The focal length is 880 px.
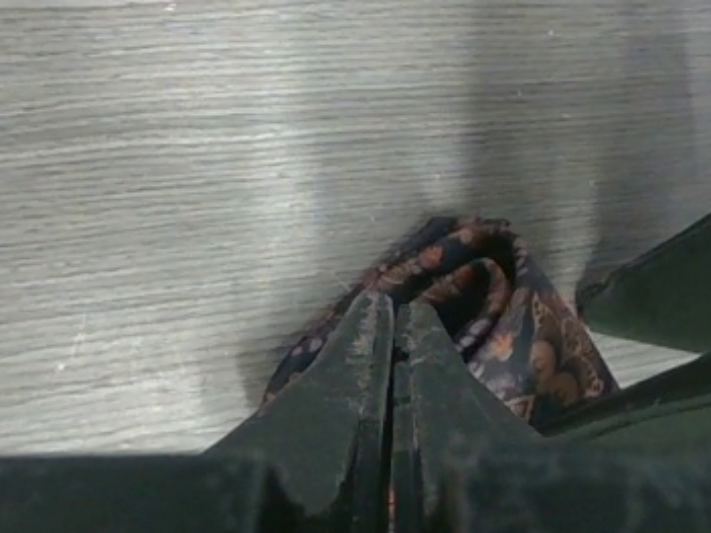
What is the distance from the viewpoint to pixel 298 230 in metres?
0.25

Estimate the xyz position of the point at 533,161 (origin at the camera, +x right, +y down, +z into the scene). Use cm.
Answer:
(5.5, -3.3, 26.6)

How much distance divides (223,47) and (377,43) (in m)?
0.04

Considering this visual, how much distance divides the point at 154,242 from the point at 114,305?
0.02 m

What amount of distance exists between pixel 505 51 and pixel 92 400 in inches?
5.99

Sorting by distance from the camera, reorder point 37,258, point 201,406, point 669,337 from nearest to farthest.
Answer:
1. point 37,258
2. point 201,406
3. point 669,337

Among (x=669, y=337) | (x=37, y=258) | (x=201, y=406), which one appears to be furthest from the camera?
(x=669, y=337)

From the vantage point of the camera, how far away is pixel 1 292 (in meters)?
0.23

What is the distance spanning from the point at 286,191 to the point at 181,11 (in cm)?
5.5

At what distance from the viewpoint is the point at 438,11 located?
24.6cm

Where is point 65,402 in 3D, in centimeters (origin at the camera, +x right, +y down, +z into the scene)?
(-7.5, 3.5, 23.5)

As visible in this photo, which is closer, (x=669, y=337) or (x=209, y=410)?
(x=209, y=410)

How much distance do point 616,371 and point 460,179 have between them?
0.09 m

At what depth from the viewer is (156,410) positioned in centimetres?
24.4

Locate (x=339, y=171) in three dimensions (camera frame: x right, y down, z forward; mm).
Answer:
(-4, -27, 246)

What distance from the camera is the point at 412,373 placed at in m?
0.11

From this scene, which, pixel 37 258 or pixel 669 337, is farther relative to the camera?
pixel 669 337

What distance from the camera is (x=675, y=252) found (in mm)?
255

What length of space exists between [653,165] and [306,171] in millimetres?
117

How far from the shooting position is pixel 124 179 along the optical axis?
9.00 inches

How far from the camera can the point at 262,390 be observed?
0.828ft

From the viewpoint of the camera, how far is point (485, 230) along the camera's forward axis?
9.91 inches

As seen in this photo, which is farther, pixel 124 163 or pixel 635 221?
pixel 635 221
